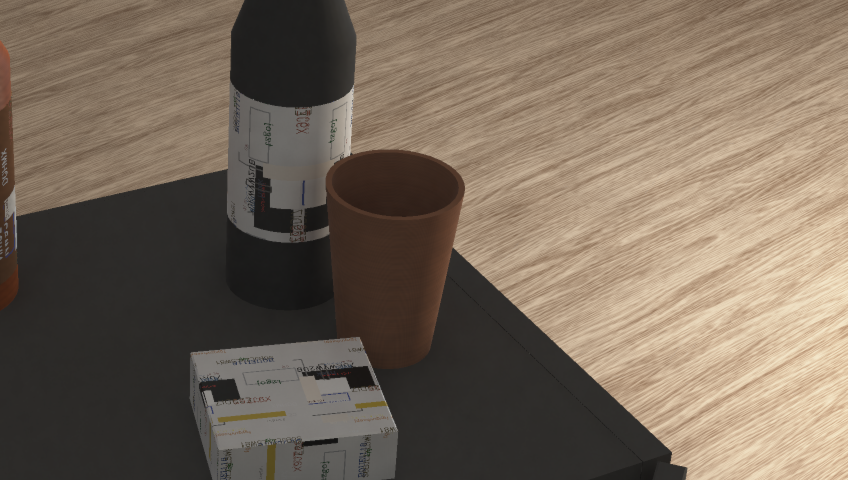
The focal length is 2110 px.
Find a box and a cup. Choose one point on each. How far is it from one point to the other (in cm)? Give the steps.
Box: pixel (293, 412), depth ≈ 93.9 cm
Cup: pixel (390, 250), depth ≈ 97.5 cm
Gap across the image ≈ 8.3 cm
Depth gap = 97.5 - 93.9 = 3.6 cm
Straight-line distance = √(gap across the image² + depth gap²) = √(8.3² + 3.6²) = 9.0 cm
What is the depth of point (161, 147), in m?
2.183
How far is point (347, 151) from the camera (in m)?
1.034
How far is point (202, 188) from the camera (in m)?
1.153
